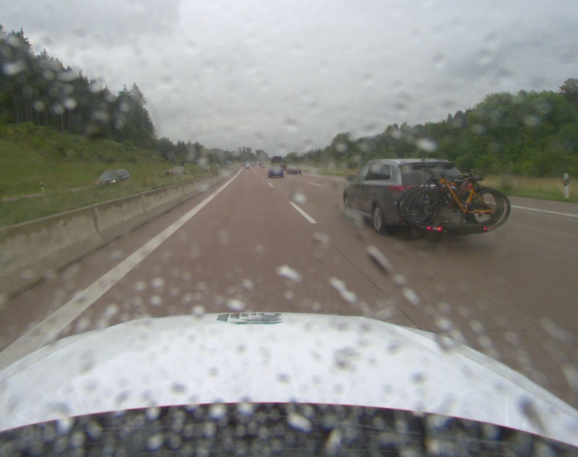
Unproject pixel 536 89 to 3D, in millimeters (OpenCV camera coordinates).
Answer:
(30475, -17318, 50951)

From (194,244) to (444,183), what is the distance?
4.66 metres

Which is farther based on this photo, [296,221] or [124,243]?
[296,221]

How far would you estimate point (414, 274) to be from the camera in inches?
228

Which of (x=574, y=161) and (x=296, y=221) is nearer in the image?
(x=296, y=221)

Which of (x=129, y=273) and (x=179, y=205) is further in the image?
(x=179, y=205)

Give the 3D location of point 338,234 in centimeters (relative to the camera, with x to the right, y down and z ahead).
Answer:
(102, 8, 888)

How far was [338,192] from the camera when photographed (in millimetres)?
22045

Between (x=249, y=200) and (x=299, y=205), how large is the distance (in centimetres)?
332

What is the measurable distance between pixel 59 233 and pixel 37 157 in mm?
64735

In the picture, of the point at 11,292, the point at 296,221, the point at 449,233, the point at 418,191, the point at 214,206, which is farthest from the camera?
the point at 214,206

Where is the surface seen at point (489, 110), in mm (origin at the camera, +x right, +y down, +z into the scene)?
(24750, -14789, 50738)

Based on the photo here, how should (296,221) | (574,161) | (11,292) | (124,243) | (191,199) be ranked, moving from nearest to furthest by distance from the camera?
(11,292) < (124,243) < (296,221) < (191,199) < (574,161)

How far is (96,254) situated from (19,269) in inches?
77.2

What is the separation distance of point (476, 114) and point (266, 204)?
146ft

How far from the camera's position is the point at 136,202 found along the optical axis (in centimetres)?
1024

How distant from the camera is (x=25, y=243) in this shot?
5.05 metres

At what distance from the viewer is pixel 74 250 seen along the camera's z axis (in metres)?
6.40

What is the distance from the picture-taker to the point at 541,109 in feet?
152

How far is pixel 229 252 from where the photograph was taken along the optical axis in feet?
23.5

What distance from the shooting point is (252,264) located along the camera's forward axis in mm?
6271

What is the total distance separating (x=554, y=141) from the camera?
38.7 meters

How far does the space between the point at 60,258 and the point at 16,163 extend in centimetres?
5606
